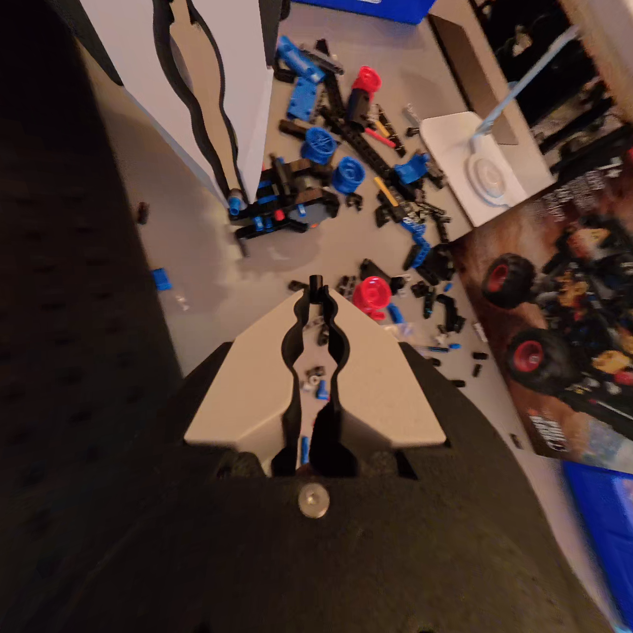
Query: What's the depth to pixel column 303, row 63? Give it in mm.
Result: Around 288 millimetres.
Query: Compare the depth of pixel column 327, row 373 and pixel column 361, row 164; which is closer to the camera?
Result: Pixel column 327, row 373.
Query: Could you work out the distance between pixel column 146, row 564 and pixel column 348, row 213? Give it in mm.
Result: Around 285 millimetres.
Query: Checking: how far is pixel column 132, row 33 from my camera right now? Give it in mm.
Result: Around 100 millimetres.
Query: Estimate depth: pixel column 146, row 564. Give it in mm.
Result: Around 42 millimetres.
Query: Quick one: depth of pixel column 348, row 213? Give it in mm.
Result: Around 278 millimetres.
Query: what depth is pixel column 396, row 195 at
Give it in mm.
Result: Around 304 millimetres.
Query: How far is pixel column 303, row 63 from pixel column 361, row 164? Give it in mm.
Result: Around 121 millimetres.
